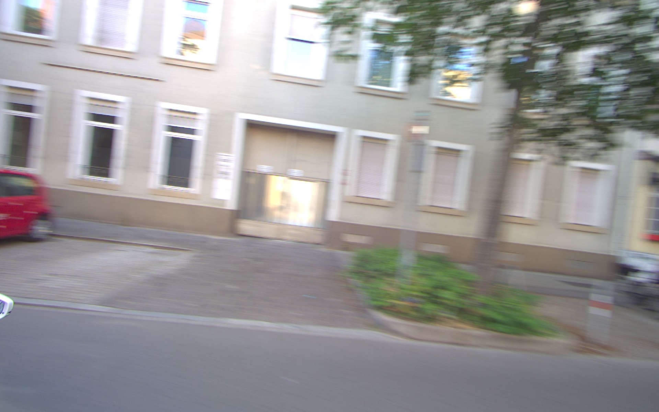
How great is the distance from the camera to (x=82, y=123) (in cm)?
1044

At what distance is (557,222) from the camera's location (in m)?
11.6

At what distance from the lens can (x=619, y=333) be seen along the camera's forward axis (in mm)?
5964

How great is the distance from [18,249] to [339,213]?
778cm

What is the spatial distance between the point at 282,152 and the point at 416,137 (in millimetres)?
7201

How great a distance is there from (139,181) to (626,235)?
53.9 feet

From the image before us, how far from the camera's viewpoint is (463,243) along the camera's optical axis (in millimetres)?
11293

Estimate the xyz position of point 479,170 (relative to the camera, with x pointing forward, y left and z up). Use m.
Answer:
(11.35, -4.97, 1.43)

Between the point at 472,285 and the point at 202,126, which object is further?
the point at 202,126

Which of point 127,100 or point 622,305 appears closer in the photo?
point 622,305

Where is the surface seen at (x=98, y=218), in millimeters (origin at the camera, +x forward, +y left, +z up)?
(10488, 7196, -103)

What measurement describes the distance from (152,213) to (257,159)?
368 centimetres

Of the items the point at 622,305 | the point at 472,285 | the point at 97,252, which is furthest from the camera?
the point at 622,305

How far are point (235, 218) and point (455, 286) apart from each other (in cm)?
801

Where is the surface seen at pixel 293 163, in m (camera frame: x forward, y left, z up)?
(11.52, 1.27, 1.67)

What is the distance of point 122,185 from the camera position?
1056cm

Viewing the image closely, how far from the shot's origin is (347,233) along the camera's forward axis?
11.0m

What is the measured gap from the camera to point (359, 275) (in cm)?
702

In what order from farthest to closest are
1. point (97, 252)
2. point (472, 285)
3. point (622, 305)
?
point (622, 305), point (97, 252), point (472, 285)

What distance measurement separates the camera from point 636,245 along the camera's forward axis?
11.8 meters

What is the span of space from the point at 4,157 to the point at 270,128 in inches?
322

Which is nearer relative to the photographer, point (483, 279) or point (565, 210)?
point (483, 279)

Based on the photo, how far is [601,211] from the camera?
11747mm
